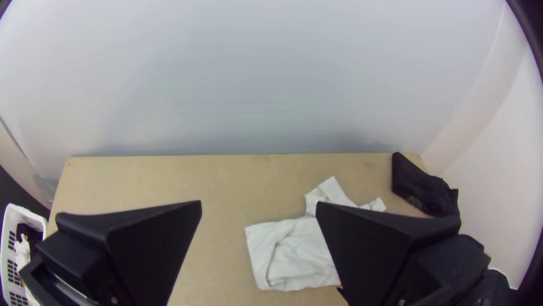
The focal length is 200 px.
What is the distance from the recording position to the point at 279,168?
455 mm

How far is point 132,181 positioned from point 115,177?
53 mm

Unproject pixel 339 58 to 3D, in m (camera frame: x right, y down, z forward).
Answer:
(0.166, -0.199, 0.336)

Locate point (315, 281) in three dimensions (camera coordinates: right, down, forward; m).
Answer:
(0.109, 0.234, 0.300)

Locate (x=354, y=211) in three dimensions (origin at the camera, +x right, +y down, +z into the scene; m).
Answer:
(0.041, 0.023, 0.073)

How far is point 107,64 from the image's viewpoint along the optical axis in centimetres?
26.1

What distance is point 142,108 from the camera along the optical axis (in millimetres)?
364

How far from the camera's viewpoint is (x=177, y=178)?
40.6 cm

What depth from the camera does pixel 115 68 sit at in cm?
27.4

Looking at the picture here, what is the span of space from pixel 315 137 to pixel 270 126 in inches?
5.53

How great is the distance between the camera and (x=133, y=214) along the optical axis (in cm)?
5.9

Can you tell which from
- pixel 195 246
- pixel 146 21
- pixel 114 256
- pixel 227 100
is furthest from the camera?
pixel 227 100

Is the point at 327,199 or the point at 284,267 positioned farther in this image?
the point at 327,199

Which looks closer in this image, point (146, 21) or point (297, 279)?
point (146, 21)

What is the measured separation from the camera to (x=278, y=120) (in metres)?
0.456

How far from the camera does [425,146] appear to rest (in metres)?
0.692

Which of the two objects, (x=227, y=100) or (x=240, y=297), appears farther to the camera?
(x=227, y=100)

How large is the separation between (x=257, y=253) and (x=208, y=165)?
0.222 m

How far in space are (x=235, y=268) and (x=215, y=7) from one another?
0.445 meters

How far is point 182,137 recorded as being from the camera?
450 millimetres

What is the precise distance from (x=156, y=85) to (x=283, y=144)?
346 millimetres

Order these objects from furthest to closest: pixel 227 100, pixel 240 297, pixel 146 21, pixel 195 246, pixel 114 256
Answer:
pixel 227 100, pixel 195 246, pixel 240 297, pixel 146 21, pixel 114 256

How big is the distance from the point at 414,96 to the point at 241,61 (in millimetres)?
519
